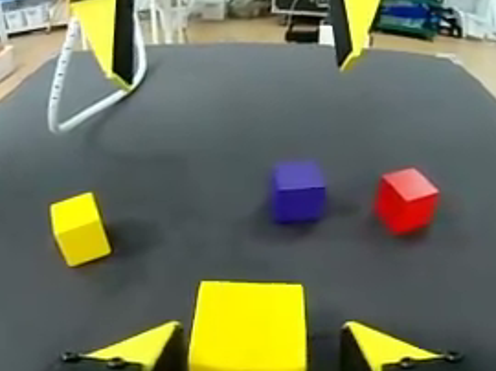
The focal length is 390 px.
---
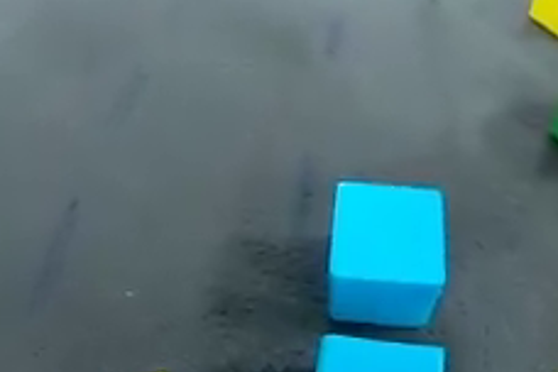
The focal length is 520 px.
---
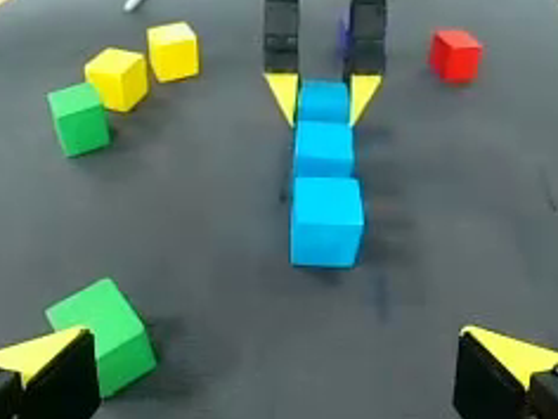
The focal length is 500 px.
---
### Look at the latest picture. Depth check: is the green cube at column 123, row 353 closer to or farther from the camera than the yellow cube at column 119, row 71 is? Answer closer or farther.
Closer

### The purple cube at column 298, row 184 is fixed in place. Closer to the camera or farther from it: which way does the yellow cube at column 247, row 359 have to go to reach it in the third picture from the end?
Farther

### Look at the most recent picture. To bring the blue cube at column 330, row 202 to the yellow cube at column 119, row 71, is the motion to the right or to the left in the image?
Left

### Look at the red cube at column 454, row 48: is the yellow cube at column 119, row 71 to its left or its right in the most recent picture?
Left

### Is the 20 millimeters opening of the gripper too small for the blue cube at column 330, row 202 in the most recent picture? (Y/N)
Y

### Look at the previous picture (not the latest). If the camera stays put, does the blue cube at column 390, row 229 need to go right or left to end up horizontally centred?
Left

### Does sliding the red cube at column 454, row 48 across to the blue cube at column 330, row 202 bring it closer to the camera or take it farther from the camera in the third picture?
Closer

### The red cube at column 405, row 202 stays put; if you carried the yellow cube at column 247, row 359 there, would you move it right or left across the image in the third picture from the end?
Right

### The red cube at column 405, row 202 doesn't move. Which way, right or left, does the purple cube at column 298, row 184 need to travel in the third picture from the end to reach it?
Right

